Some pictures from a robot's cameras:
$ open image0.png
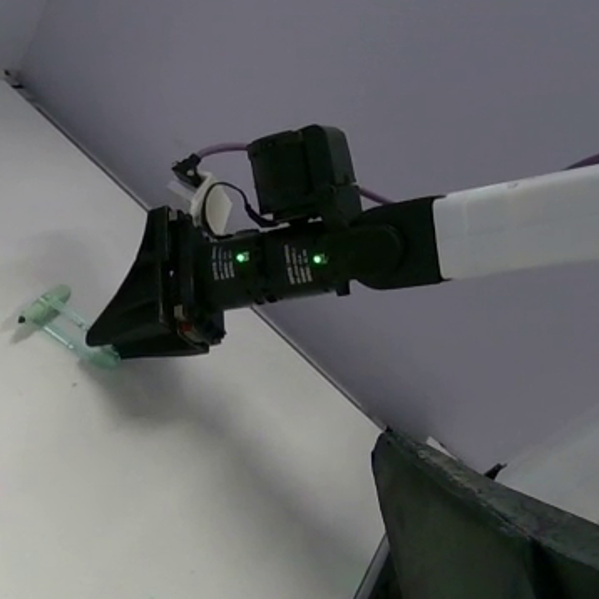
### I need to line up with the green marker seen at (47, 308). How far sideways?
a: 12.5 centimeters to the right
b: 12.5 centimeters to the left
b

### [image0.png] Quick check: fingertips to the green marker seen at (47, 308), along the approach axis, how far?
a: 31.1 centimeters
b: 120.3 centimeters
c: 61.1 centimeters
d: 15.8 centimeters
a

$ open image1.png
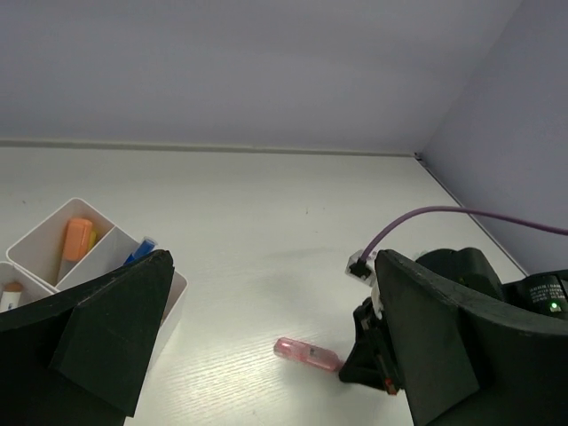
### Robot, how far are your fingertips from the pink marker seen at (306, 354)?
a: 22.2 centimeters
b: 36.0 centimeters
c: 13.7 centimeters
b

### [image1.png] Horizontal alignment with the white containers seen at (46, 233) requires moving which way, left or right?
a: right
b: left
b

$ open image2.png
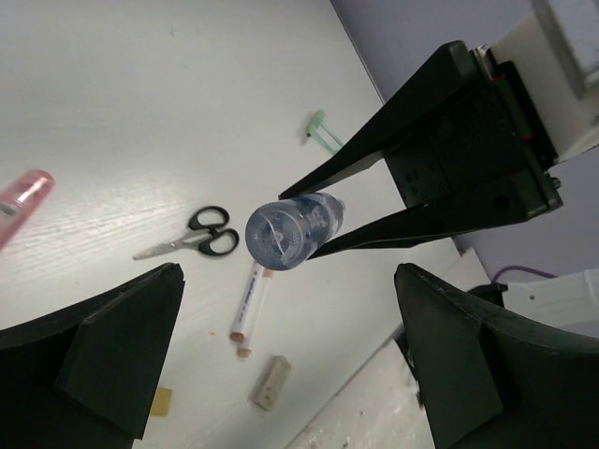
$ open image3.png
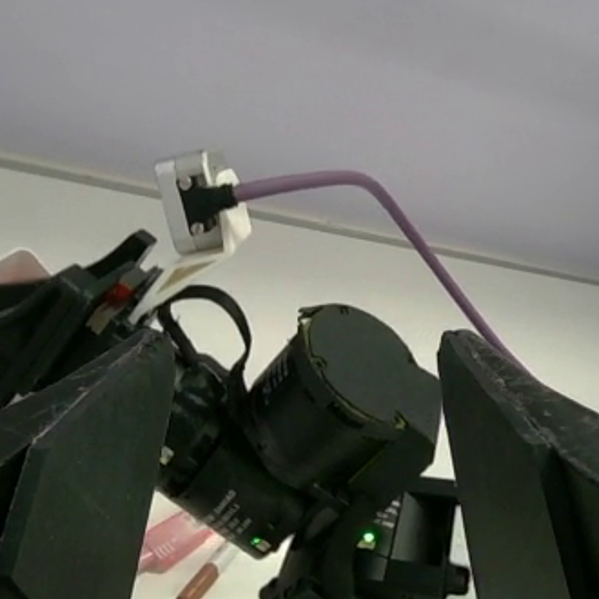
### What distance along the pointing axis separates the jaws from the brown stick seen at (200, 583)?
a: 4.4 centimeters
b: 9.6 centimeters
a

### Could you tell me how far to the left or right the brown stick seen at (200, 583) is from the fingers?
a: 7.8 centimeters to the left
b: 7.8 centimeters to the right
a

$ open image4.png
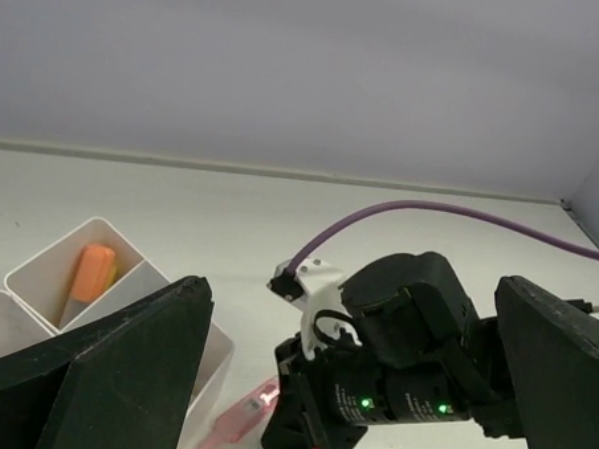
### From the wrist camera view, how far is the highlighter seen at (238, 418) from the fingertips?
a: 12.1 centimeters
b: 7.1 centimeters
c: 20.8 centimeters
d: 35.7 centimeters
d

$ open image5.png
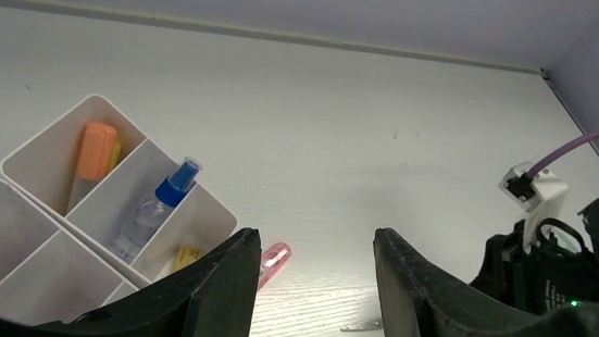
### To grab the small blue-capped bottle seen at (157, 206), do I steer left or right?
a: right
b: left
b

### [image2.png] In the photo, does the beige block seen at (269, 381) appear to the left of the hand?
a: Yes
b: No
a

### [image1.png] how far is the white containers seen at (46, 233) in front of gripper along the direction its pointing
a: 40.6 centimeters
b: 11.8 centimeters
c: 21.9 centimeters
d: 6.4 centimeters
b

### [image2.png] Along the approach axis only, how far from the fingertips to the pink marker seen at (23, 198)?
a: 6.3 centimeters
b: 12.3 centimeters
b

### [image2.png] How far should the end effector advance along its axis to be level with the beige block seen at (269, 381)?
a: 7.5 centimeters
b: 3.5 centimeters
b

